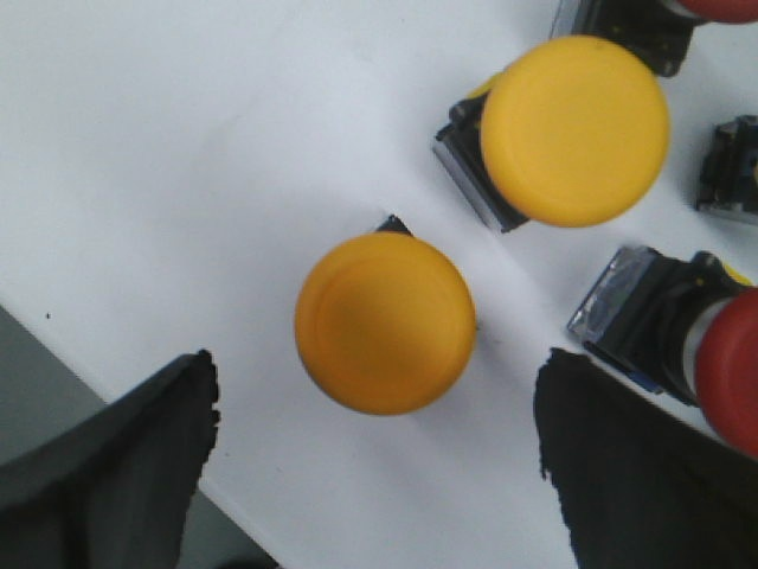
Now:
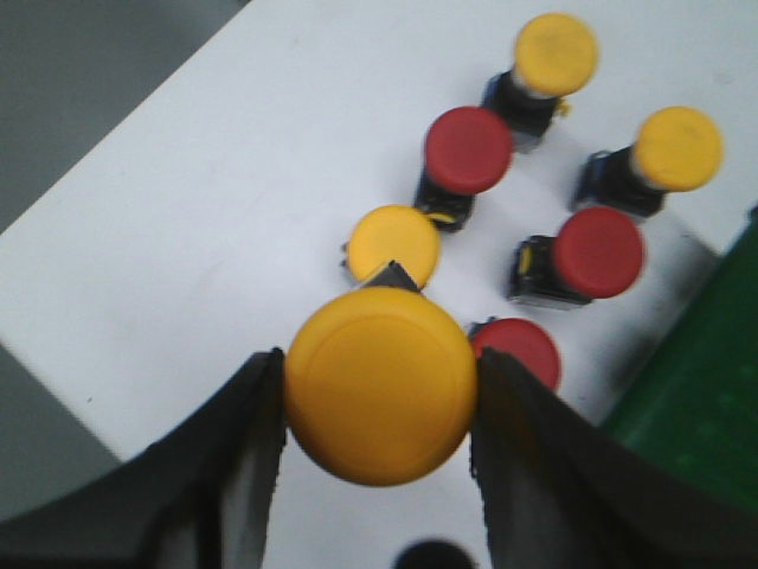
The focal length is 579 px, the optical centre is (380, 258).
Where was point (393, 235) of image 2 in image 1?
[582, 99]
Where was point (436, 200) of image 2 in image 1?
[626, 32]
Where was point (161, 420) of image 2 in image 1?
[154, 351]
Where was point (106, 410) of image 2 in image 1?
[71, 331]
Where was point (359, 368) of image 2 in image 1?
moved
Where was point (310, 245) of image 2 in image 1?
[385, 98]
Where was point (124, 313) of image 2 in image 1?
[92, 187]
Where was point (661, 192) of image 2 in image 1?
out of view
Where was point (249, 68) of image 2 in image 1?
out of view
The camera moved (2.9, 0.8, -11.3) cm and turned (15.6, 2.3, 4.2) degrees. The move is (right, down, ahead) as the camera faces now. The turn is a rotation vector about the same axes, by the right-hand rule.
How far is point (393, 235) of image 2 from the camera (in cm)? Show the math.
In image 1: (582, 99)
Lens distortion: small
Corrected for the turn = (582, 99) rotated by (-15.6, -2.3, -4.2) degrees = (543, 249)
Parallax in x = 543 - 393 = 150 px
Pixels from centre = 543 - 380 = 163 px
Depth = (focal length * move right - pixels from centre * move ahead) / parallax = (579 * 2.9 - 163 * (-11.3)) / 150 = (1679.1 - (-1841.9)) / 150 = 3521 / 150 = 23.5 cm
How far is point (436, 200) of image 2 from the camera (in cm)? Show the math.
In image 1: (626, 32)
Lens distortion: small
Corrected for the turn = (626, 32) rotated by (-15.6, -2.3, -4.2) degrees = (573, 187)
Parallax in x = 573 - 436 = 137 px
Pixels from centre = 573 - 380 = 193 px
Depth = (focal length * move right - pixels from centre * move ahead) / parallax = (579 * 2.9 - 193 * (-11.3)) / 137 = (1679.1 - (-2180.9)) / 137 = 3860 / 137 = 28.2 cm
